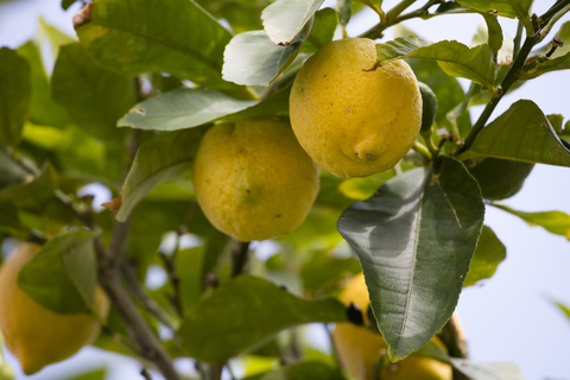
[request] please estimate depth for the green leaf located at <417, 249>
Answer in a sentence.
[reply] The green leaf located at <417, 249> sits 44.5 centimeters from the camera.
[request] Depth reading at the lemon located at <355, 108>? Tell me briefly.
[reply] The lemon located at <355, 108> sits 42.4 centimeters from the camera.
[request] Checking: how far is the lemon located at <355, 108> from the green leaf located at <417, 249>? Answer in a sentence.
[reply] Going straight from the lemon located at <355, 108> to the green leaf located at <417, 249> covers 7.7 centimeters.
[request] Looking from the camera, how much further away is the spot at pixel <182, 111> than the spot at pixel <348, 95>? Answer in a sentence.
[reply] The front-to-back separation from the spot at pixel <348, 95> back to the spot at pixel <182, 111> is 7.8 centimeters.
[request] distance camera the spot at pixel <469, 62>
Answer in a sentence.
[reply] Relative to the camera, the spot at pixel <469, 62> sits at a depth of 44.1 centimeters.
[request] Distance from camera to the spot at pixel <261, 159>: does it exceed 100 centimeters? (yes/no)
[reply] no
